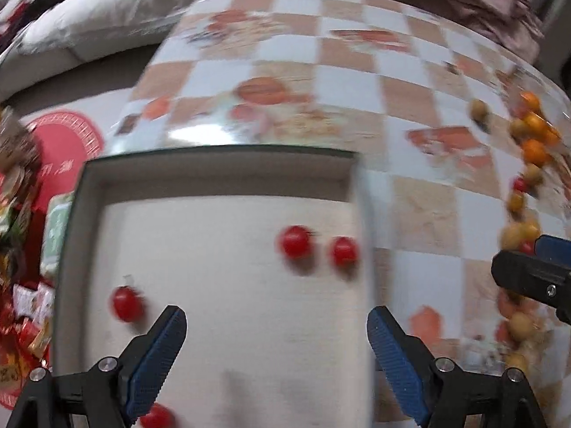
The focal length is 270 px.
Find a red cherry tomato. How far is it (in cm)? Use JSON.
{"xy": [296, 238], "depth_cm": 16.6}
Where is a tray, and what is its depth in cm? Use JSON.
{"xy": [267, 389], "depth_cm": 15.5}
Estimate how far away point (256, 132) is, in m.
0.215
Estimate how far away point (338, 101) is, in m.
0.225
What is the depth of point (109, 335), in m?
0.163
